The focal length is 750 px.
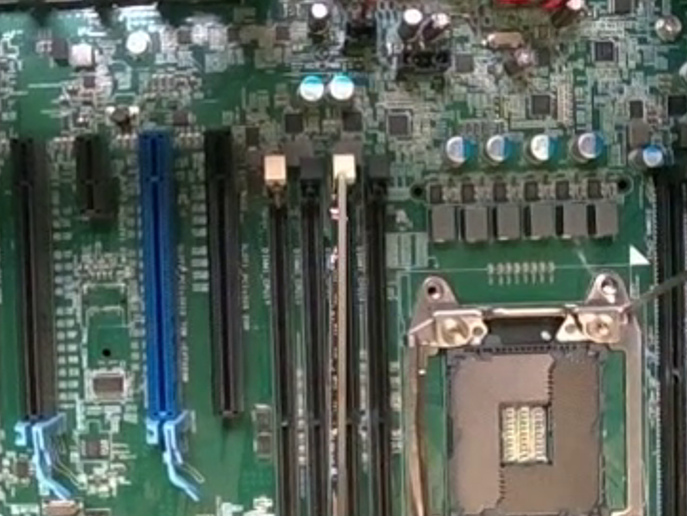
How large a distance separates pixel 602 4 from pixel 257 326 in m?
0.152

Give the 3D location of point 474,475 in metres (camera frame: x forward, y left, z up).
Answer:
(0.246, -0.042, -0.070)

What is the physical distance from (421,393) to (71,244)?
12.4cm

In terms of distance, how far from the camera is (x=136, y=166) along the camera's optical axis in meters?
0.239

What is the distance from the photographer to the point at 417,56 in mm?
235

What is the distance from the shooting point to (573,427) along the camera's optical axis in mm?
248

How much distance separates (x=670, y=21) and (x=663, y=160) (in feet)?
0.148

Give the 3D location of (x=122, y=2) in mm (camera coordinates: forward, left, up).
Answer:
(236, 71, 82)

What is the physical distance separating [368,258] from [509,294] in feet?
0.155

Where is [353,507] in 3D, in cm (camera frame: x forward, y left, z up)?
(24.3, -0.3, -8.1)

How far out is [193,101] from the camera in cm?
24.0

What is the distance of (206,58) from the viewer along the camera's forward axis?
0.240m

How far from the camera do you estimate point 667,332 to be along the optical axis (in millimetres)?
247

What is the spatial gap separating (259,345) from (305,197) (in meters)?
0.050

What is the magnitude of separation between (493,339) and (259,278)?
7.8 cm

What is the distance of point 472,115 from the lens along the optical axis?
0.807 feet

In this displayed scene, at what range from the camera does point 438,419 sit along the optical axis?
9.66 inches

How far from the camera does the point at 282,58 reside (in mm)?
242
